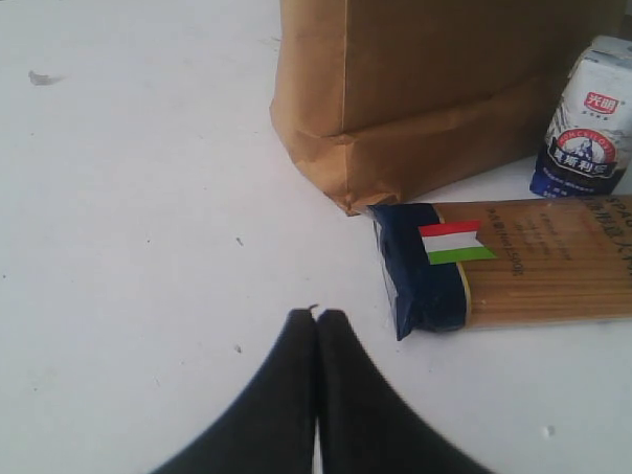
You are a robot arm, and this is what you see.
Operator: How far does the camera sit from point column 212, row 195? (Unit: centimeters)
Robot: 35.7 centimeters
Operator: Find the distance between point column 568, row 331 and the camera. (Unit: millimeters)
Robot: 284 millimeters
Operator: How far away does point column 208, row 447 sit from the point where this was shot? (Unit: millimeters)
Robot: 68 millimeters
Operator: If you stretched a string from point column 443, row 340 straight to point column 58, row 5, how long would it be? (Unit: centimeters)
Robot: 55.4 centimeters
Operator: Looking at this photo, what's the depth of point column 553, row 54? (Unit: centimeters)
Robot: 32.0 centimeters
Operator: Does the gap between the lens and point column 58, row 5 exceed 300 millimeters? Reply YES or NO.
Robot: YES
